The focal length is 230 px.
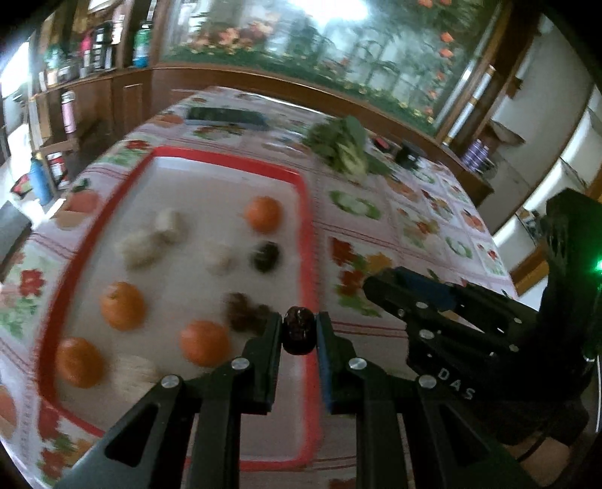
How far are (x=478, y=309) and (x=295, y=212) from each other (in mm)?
206

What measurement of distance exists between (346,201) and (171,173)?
0.779 ft

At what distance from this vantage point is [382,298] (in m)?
0.137

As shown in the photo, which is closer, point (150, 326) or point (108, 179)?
point (150, 326)

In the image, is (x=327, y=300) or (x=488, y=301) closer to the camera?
(x=488, y=301)

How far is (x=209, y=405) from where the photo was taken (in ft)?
0.172

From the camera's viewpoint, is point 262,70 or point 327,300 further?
point 262,70

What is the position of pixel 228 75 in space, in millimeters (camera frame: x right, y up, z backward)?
(-344, 921, -849)

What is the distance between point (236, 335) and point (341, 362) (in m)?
0.108

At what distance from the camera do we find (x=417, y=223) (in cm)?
35.1

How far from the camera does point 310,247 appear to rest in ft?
0.649

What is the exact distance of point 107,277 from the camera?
147mm

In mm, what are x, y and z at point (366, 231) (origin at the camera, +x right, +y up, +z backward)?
(89, 35, -288)

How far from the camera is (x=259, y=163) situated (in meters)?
0.258

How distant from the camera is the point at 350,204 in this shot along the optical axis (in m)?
0.313

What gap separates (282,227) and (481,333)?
20.3 cm

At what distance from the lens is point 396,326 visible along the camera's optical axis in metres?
0.217

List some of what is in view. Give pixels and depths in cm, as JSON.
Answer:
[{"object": "dark round fruit", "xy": [265, 257], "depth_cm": 19.3}]
